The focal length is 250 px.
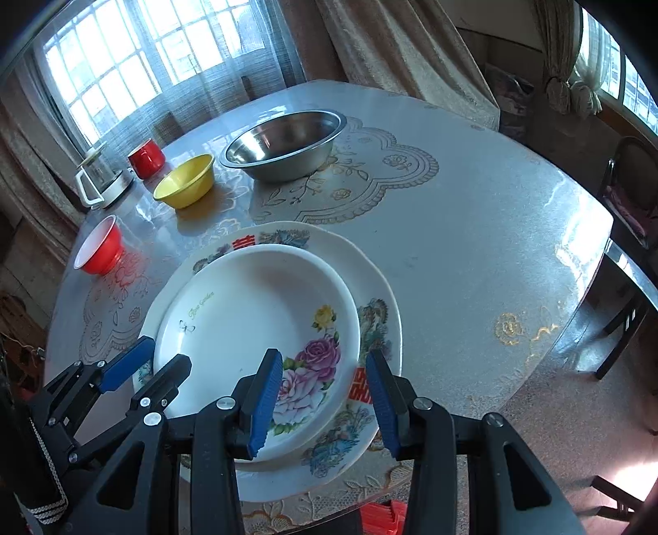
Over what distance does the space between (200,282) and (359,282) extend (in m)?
0.122

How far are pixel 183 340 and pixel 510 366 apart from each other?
0.802 feet

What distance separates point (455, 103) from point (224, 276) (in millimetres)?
1292

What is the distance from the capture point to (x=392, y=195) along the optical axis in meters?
0.251

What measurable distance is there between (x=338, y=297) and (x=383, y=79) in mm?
983

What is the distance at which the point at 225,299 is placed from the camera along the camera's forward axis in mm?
188

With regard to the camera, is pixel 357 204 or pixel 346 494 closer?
pixel 346 494

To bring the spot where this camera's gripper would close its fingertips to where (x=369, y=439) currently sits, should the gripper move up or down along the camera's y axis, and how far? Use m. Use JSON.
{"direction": "down", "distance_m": 0.037}

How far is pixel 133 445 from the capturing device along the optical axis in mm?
50

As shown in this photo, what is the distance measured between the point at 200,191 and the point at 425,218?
0.305 m

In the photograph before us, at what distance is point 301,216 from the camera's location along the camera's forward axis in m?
0.259

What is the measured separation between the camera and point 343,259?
0.168 m

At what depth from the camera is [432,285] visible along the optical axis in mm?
187

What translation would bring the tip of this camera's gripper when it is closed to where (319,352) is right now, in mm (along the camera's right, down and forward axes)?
(-3, 4, 28)

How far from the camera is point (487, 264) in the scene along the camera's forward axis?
0.185 meters

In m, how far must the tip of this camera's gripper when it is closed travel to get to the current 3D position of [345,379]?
0.017

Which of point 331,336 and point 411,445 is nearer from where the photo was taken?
point 411,445

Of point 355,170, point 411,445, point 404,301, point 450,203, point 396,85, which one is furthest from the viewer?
point 396,85

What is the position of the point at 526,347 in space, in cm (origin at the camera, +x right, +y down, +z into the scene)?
(15.3, 4.6, 14.1)

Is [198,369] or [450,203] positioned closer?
[198,369]

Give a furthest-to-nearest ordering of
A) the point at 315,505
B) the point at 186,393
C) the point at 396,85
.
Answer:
the point at 396,85, the point at 186,393, the point at 315,505

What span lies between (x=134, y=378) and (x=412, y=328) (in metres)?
0.216

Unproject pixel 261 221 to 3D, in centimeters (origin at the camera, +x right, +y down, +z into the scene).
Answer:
(-6.9, -7.4, 27.0)

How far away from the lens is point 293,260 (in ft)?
0.568

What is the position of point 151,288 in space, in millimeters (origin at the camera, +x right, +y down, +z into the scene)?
(-208, 1, 256)

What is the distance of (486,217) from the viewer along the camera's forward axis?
0.212 meters

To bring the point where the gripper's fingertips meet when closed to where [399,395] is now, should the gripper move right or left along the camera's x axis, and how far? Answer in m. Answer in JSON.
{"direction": "right", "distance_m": 0.026}
